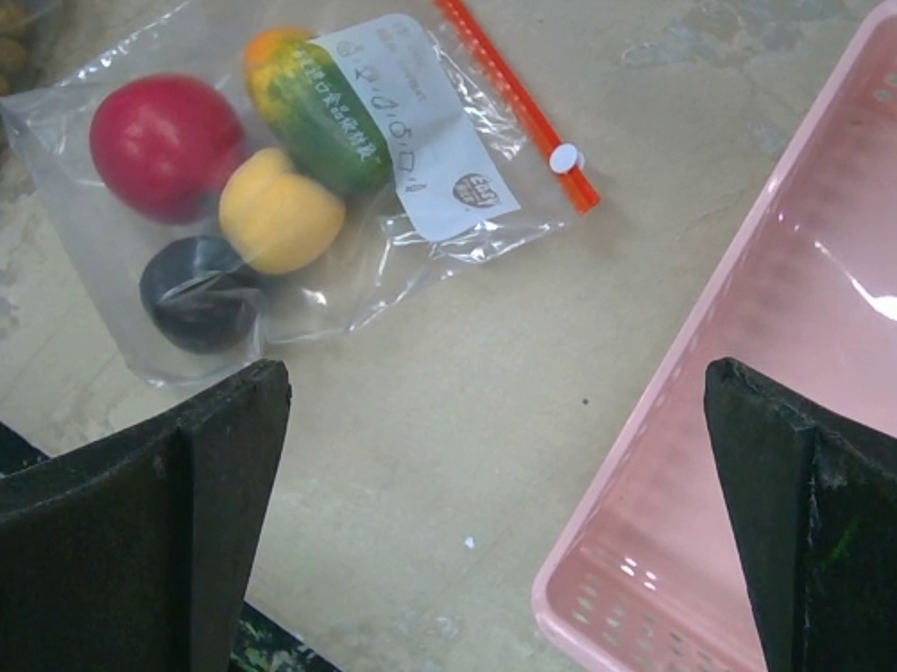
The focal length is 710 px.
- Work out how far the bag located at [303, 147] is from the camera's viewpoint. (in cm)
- 35.7 centimetres
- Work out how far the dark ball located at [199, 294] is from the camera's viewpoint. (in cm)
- 36.0 centimetres
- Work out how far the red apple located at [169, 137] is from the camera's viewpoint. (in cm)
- 36.6 centimetres
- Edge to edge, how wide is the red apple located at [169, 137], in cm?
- 7.2 centimetres
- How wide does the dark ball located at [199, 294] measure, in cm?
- 6.3 centimetres
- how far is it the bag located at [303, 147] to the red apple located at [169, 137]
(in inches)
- 2.9 inches
